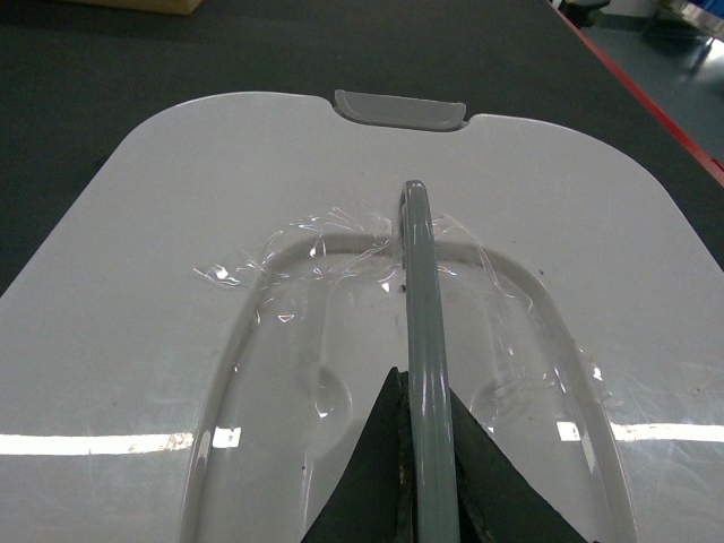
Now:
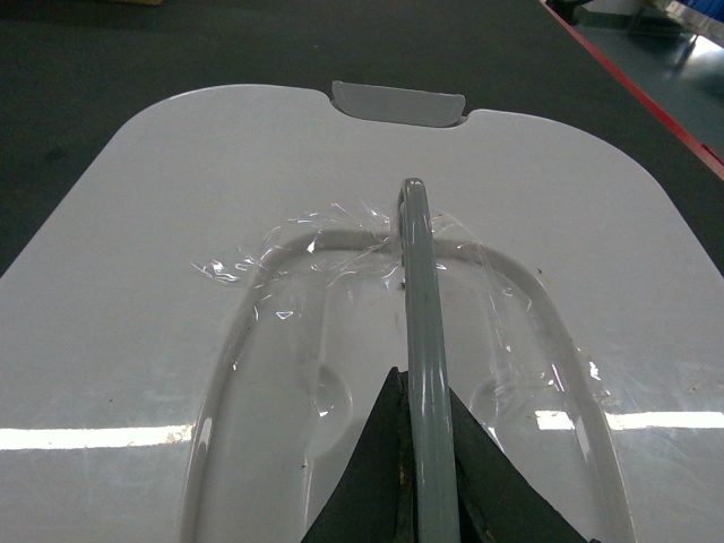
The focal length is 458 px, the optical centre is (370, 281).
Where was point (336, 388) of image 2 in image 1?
moved
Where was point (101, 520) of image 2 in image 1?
moved
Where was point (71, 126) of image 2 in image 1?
[115, 133]
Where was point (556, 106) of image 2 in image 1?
[568, 117]
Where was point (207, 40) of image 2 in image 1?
[235, 49]
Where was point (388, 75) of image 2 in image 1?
[407, 85]
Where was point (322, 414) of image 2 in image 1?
moved
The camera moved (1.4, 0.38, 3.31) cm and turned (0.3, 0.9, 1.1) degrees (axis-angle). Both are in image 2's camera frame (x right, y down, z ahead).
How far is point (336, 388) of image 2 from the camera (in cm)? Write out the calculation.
Same point in image 1: it moved, so can't triangulate
Estimated depth ≈ 11.8 cm
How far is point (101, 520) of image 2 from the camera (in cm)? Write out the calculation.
Same point in image 1: it moved, so can't triangulate
Estimated depth ≈ 8.8 cm
